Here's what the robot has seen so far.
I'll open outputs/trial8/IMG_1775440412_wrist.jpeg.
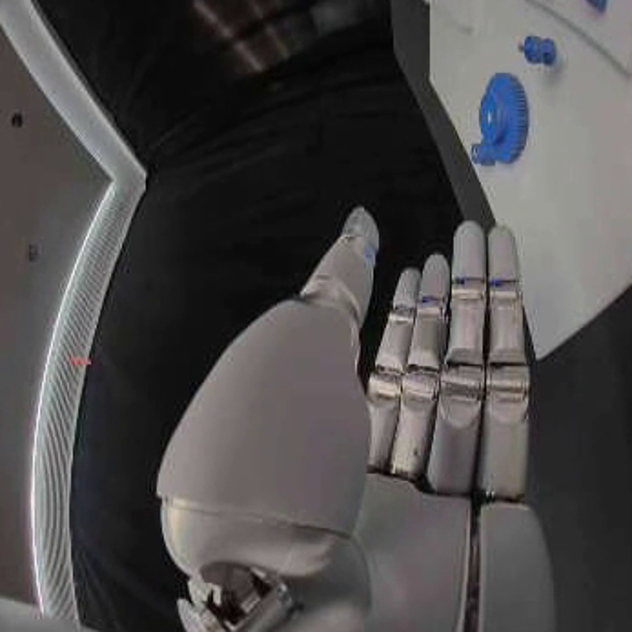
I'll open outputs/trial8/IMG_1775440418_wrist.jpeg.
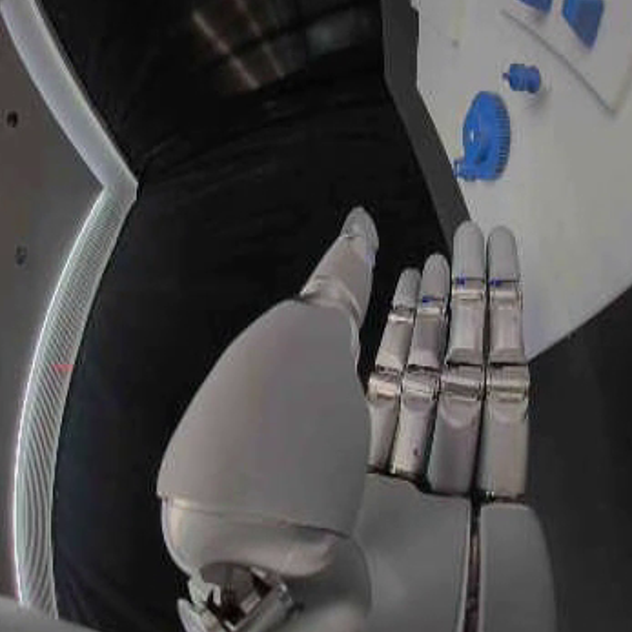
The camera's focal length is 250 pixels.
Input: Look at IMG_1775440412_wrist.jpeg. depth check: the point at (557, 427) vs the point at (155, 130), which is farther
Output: The point at (155, 130)
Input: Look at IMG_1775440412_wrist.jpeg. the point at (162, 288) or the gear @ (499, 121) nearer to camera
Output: The gear @ (499, 121)
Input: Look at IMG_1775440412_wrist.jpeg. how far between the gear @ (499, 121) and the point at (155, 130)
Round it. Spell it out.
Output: One hundred seventy-one centimetres
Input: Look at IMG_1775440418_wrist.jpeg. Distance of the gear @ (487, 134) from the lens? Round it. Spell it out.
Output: Sixteen centimetres
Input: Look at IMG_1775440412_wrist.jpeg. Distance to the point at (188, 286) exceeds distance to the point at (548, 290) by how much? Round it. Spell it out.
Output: Eighty-three centimetres
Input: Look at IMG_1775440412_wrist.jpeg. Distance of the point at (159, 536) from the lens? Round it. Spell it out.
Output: Sixty-nine centimetres
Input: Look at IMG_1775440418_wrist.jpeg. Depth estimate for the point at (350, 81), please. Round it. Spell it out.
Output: Ninety-seven centimetres
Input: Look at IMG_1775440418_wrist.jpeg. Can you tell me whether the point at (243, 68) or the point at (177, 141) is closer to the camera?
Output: The point at (243, 68)
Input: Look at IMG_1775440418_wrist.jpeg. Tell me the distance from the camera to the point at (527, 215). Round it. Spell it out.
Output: Fourteen centimetres
